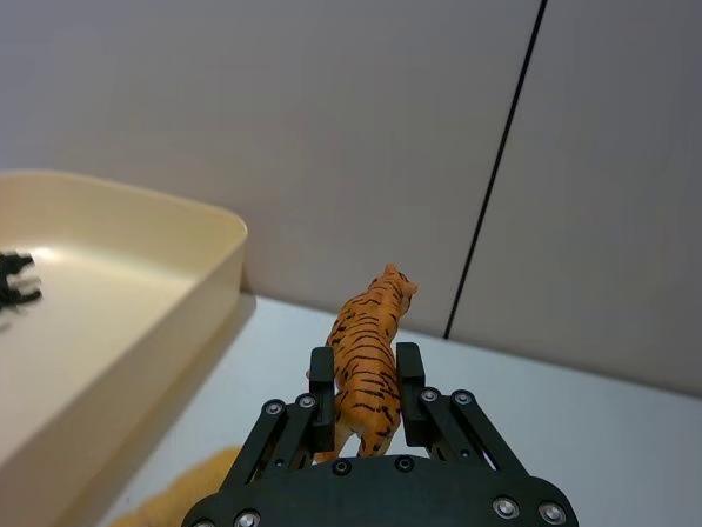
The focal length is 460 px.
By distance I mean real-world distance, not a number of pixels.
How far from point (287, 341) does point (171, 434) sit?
0.126m

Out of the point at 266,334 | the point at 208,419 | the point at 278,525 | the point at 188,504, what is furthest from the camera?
the point at 266,334

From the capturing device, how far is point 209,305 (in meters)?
0.344

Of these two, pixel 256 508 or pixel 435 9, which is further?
pixel 435 9

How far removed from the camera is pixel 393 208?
40.1cm

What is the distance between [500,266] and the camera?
0.412 metres

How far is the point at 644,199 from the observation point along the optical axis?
0.372m

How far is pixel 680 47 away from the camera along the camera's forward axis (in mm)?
311

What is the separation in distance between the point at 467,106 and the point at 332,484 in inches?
12.22

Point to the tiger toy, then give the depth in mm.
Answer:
(373,346), 166 mm

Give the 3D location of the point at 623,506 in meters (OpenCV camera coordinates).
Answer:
(0.186, 0.166, 0.310)

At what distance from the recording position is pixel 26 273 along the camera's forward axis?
416mm

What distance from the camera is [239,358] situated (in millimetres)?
372

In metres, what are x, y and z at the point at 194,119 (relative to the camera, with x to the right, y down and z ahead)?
(-0.133, -0.122, 0.392)

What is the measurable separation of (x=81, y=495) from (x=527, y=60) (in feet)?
1.290

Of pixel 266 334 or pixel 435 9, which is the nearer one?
pixel 435 9

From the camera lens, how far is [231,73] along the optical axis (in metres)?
0.368

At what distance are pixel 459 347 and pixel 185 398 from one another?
24.4 cm
